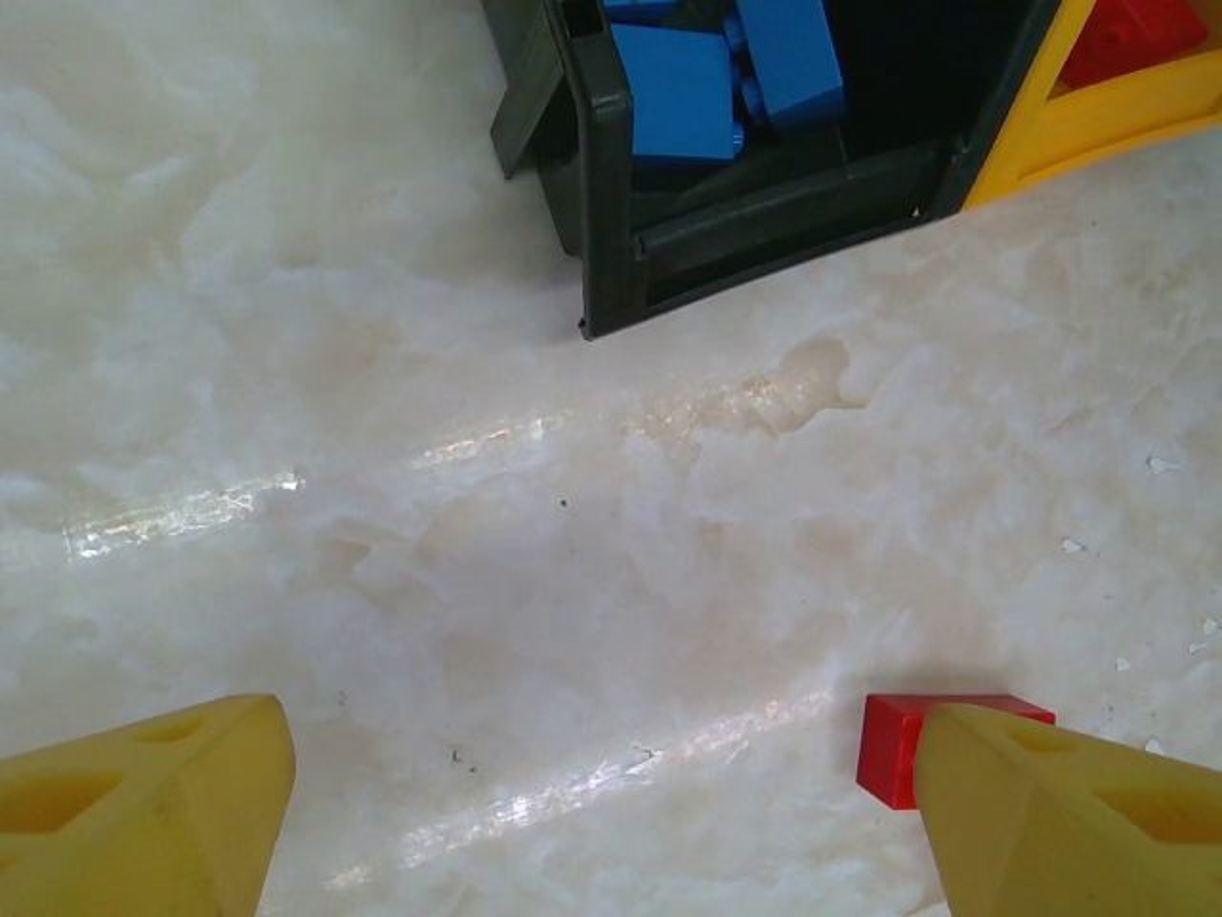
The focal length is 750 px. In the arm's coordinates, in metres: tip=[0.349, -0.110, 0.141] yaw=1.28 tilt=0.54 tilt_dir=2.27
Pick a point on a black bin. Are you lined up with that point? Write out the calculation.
Black bin: at (764, 230)
Spot straight below the gripper: (463, 579)
Gap right in the image ≈ 0.071 m
Gap up in the image ≈ 0.094 m
Image right, in the arm's axes = (cos(yaw), sin(yaw)) = (cos(1.28), sin(1.28)) = (0.287, 0.958)
Image up, in the arm's axes = (-sin(yaw), cos(yaw)) = (-0.958, 0.287)
Move = gap right × image right + gap up × image up = 0.071 × (0.287, 0.958) + 0.094 × (-0.958, 0.287) = (-0.070, 0.095) m
Goal = tip + move = (0.349, -0.110) + (-0.070, 0.095) = (0.279, -0.015) m
Length of the move = √((-0.070)² + 0.095²) = 0.118 m
Lined up (within 0.02 m)? 0.118 ≥ 0.02, so no
